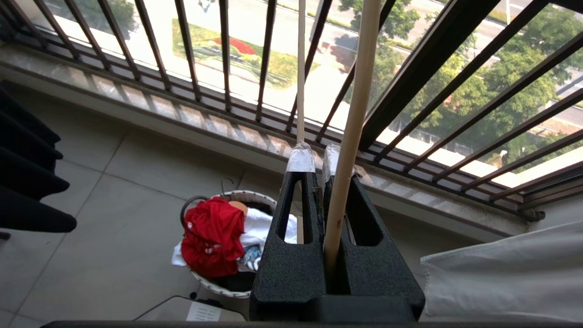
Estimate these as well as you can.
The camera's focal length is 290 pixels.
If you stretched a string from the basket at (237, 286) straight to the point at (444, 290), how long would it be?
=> 617 millimetres
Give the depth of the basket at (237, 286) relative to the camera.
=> 947 millimetres
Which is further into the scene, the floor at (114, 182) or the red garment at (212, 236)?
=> the floor
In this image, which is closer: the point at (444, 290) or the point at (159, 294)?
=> the point at (444, 290)
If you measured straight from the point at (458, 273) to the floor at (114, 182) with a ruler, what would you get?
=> 1354 millimetres
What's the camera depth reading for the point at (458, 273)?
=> 819 millimetres
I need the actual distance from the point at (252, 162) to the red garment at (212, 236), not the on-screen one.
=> 502 millimetres
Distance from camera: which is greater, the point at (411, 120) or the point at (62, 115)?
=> the point at (62, 115)
